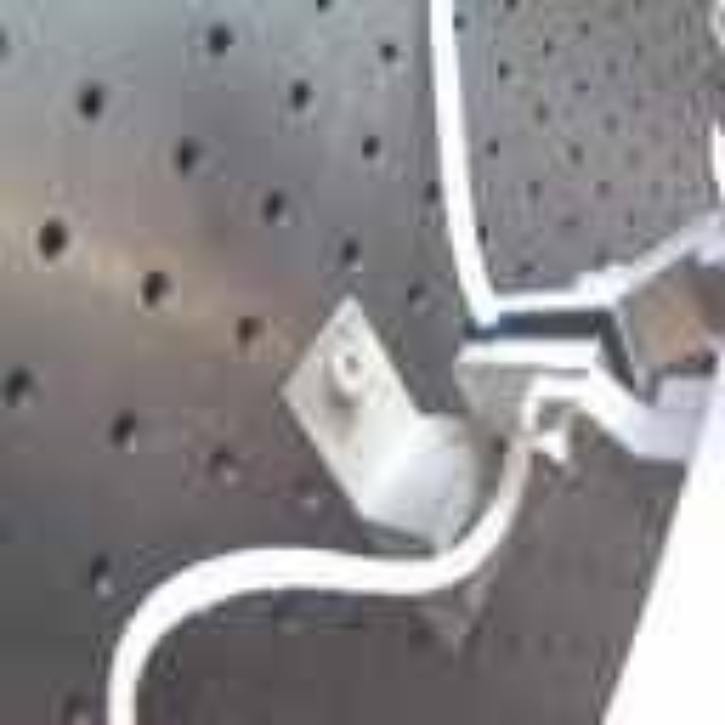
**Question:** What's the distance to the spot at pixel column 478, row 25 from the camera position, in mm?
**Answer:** The depth is 190 mm.

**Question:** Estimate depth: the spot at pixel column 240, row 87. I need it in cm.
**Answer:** Approximately 13.7 cm.

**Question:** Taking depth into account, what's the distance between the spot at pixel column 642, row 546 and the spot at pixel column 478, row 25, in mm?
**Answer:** The distance is about 200 mm.

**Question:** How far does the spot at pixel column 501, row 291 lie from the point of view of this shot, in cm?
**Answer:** Depth: 19.6 cm.

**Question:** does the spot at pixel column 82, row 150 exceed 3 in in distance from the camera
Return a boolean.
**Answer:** true

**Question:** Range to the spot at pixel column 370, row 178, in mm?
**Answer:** I'd estimate 162 mm.

